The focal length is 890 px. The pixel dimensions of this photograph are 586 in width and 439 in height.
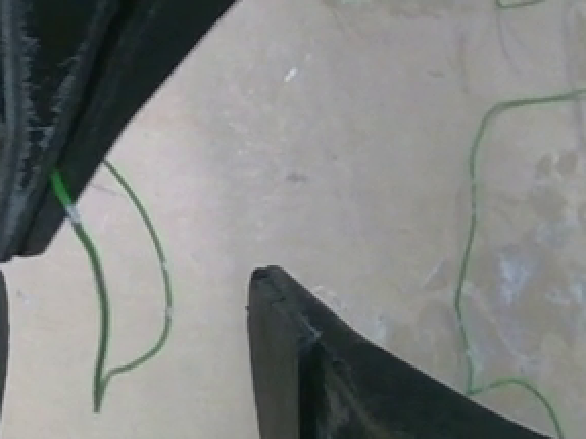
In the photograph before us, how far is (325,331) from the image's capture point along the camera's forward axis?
11.2cm

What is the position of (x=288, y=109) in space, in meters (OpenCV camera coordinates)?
(-0.003, -0.053, 0.429)

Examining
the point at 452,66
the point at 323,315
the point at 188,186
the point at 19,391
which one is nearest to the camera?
the point at 323,315

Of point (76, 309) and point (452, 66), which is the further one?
point (452, 66)

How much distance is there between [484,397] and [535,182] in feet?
0.359

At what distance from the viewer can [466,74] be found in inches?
18.19

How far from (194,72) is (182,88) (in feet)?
0.036

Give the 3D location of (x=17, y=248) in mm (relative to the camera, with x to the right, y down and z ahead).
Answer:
(-52, 5, 162)

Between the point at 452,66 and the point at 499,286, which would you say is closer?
the point at 499,286

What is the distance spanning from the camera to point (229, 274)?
1.294 ft

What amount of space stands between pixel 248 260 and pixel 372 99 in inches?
4.16

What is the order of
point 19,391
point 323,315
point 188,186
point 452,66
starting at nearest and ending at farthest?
point 323,315 → point 19,391 → point 188,186 → point 452,66

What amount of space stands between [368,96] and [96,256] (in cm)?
15.6

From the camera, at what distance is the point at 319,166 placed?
1.389 feet

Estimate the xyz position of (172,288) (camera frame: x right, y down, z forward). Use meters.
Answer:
(-0.053, 0.030, 0.385)

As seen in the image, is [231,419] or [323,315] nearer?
[323,315]

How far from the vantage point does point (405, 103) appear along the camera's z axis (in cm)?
44.7

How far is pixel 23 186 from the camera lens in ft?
0.484

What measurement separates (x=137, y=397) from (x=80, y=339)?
3.4 centimetres

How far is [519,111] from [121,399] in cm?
24.3

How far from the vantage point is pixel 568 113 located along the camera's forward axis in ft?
1.543

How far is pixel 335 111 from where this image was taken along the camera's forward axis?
1.430 ft

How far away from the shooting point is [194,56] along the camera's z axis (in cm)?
42.5
